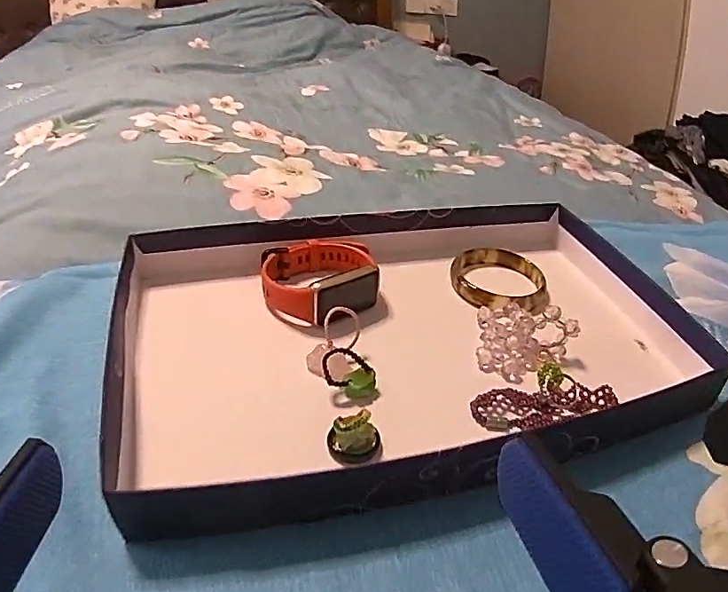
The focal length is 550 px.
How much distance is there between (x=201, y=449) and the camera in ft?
0.704

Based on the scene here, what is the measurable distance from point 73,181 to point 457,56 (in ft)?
7.209

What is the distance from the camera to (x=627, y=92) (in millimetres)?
2002

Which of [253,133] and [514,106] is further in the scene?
[514,106]

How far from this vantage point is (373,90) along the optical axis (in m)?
1.156

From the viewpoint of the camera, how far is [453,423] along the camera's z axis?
0.788ft

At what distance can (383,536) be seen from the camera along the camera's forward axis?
0.622 feet

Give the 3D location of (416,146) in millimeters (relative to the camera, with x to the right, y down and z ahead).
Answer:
(91, -248, 889)

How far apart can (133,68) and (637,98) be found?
74.47 inches

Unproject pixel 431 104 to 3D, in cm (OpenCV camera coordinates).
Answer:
(15.0, -39.8, 109.6)

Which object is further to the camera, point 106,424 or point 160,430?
point 160,430

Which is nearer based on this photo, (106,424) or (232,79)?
(106,424)

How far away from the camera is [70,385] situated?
232 mm

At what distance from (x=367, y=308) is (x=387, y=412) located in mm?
77

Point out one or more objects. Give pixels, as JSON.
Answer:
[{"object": "orange watch", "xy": [317, 282]}]

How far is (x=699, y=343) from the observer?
26.5 centimetres

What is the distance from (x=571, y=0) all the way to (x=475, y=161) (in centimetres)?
198.8

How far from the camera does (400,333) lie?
0.957ft
